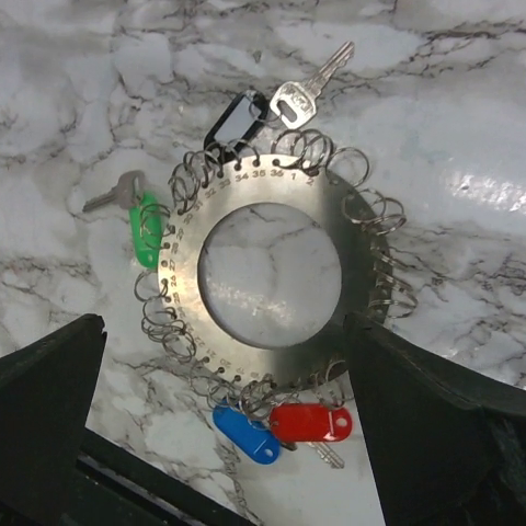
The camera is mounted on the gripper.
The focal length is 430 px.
Using screen coordinates where y increases downward, is the dy needed to move a cursor from the silver key at <295, 98> to the blue key at <249, 435> negative or positive? Positive
After mirroring the image left-to-right, which would appear higher, the silver key at <295, 98> or the blue key at <249, 435>? The silver key
